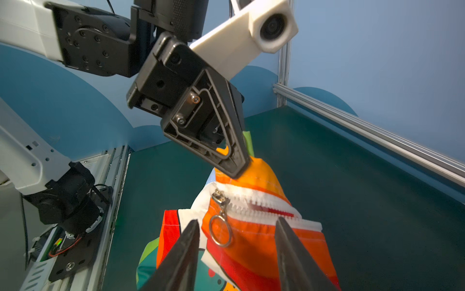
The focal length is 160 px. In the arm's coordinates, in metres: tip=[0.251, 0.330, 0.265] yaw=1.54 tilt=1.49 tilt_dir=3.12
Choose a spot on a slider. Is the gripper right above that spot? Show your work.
Slider: at (219, 196)
Spot straight below the gripper: (232, 231)
Error right in the image ≈ -0.009 m
Error up in the image ≈ 0.018 m
Image right, in the arm's axes = (cos(yaw), sin(yaw)) = (cos(1.54), sin(1.54)) = (0.031, 1.000)
Image up, in the arm's axes = (-sin(yaw), cos(yaw)) = (-1.000, 0.031)
Move = error right * image right + error up * image up = -0.009 * (0.031, 1.000) + 0.018 * (-1.000, 0.031) = (-0.018, -0.008) m
New position = tip + move = (0.251, 0.330) + (-0.018, -0.008) = (0.233, 0.322) m
Distance to move = sqrt((-0.018)^2 + (-0.008)^2) = 0.01970 m
Lined up (within 0.02 m)? 0.01970 < 0.02, so yes
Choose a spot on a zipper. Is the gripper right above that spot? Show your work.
Zipper: at (259, 204)
Spot straight below the gripper: (232, 231)
Error right in the image ≈ 0.017 m
Error up in the image ≈ 0.012 m
Image right, in the arm's axes = (cos(yaw), sin(yaw)) = (cos(1.54), sin(1.54)) = (0.031, 1.000)
Image up, in the arm's axes = (-sin(yaw), cos(yaw)) = (-1.000, 0.031)
Move = error right * image right + error up * image up = 0.017 * (0.031, 1.000) + 0.012 * (-1.000, 0.031) = (-0.011, 0.017) m
New position = tip + move = (0.251, 0.330) + (-0.011, 0.017) = (0.240, 0.347) m
Distance to move = sqrt((-0.011)^2 + 0.017^2) = 0.02025 m
Lined up (within 0.02 m)? 0.02025 >= 0.02, so no
